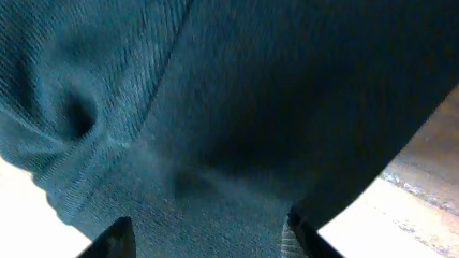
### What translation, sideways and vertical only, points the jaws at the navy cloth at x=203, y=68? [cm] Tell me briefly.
Just 0.1 cm left and 3.9 cm up.

